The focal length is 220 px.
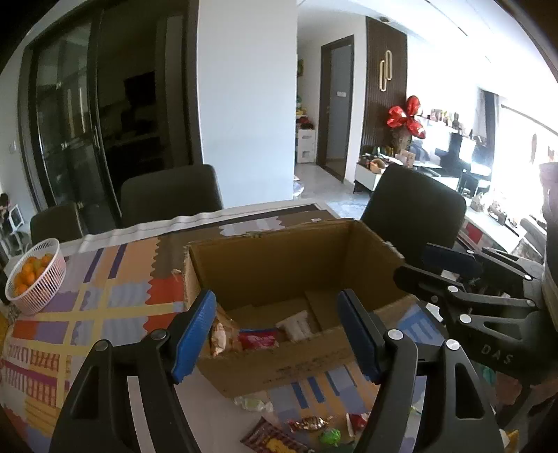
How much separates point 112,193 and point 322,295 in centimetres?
156.7

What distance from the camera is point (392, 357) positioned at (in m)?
0.06

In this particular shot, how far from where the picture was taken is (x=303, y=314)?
1.002 ft

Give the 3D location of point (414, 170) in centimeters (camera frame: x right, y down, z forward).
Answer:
(50.2, -24.0, 63.5)

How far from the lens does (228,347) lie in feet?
0.73

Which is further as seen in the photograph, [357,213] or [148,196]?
[357,213]

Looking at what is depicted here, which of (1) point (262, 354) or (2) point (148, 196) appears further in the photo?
(2) point (148, 196)

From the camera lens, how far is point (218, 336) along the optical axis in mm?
225

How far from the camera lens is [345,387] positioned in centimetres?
22.6

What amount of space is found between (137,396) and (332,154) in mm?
3672

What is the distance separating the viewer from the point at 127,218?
612mm

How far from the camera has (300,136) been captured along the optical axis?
322.1 centimetres

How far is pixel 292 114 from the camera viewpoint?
1187 mm

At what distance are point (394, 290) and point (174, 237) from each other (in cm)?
49.8

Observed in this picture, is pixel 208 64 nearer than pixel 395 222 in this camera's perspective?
No

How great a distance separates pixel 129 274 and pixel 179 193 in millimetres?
353

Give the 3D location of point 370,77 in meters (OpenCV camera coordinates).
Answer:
(1.043, -1.765, 1.704)

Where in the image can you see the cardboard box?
(289,265)
